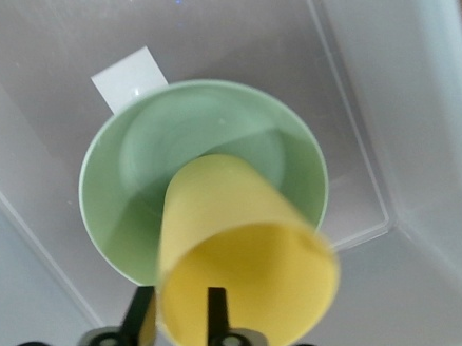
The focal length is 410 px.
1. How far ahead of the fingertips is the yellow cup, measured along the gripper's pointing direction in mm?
About 56 mm
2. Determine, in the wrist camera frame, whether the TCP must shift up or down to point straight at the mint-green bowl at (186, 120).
Up
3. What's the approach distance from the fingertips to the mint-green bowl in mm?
About 71 mm
